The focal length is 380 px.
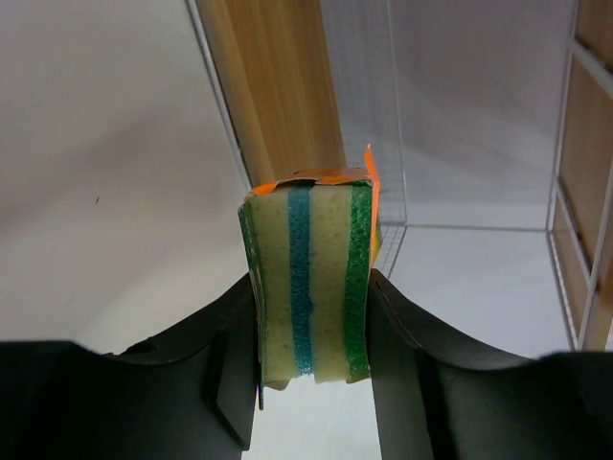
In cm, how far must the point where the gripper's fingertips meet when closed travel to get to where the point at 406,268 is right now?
45.7

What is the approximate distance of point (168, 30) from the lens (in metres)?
0.22

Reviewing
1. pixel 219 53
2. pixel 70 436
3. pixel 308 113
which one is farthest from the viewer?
pixel 308 113

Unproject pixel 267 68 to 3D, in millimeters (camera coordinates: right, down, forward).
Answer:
(-34, -127, 293)

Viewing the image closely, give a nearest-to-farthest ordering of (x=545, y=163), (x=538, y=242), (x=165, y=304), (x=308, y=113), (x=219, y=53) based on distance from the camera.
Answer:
(x=165, y=304)
(x=219, y=53)
(x=308, y=113)
(x=545, y=163)
(x=538, y=242)

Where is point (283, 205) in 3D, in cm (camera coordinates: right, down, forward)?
(-0.9, -0.8, 11.3)

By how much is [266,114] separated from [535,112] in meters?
0.32

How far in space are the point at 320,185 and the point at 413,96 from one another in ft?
1.27

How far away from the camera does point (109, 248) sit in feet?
0.62

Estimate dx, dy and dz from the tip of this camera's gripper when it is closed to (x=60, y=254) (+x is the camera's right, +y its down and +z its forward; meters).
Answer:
(-0.114, -0.008, 0.018)

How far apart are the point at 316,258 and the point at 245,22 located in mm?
218

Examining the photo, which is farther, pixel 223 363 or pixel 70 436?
pixel 223 363

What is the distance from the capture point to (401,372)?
80mm

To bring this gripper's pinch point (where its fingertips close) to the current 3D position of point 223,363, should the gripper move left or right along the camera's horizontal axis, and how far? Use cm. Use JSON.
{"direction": "left", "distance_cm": 2.0}

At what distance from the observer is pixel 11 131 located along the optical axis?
14.8 centimetres

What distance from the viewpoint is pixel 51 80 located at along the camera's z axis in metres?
0.16

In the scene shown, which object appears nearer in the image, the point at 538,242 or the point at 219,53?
the point at 219,53

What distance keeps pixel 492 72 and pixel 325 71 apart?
18.7cm

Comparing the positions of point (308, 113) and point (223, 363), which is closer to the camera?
point (223, 363)

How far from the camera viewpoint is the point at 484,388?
1.82 inches

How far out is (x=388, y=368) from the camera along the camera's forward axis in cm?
9.5

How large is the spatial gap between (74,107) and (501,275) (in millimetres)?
541

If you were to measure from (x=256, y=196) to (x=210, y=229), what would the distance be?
0.15m

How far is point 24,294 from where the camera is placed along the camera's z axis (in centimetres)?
15.4

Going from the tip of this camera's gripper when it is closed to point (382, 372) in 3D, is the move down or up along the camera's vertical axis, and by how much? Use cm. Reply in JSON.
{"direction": "down", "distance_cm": 2.0}

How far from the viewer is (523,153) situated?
449 mm

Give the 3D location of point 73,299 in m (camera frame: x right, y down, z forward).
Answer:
(-0.111, 0.032, 0.173)
